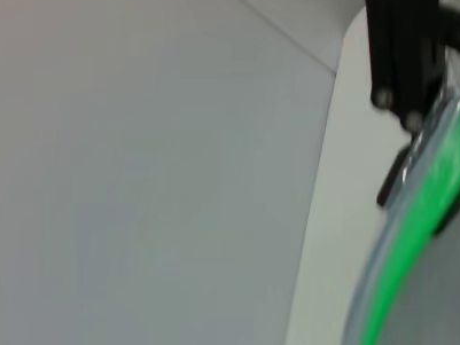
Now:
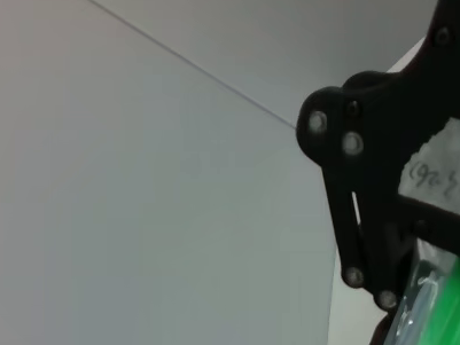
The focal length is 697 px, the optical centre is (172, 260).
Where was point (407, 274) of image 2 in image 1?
[433, 96]
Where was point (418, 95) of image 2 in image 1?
out of view
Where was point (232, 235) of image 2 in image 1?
[218, 155]
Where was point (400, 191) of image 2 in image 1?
[442, 0]
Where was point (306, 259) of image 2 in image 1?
[289, 187]
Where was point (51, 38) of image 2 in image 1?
out of view
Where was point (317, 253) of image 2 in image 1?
[300, 182]
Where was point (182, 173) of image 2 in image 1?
[173, 87]
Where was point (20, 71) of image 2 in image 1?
out of view
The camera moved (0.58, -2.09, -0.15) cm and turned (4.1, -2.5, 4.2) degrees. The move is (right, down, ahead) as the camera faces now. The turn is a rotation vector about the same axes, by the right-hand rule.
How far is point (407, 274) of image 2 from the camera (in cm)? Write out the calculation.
In image 1: (433, 96)
Lens distortion: small
Corrected for the turn = (433, 96) rotated by (-4.1, 2.5, -4.2) degrees = (453, 126)
Parallax in y = 126 - 274 = -148 px
Pixels from centre = 126 - 260 = -134 px
Depth = (focal length · move down - pixels from centre · move ahead) / parallax = (697 · (-2.09) - (-134) · (-0.15)) / (-148) = (-1456.73 - 20.1) / (-148) = -1476.83 / (-148) = 10.0 cm
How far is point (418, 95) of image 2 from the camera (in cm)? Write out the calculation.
In image 1: out of view, so can't triangulate
Estimated depth ≈ 8.7 cm
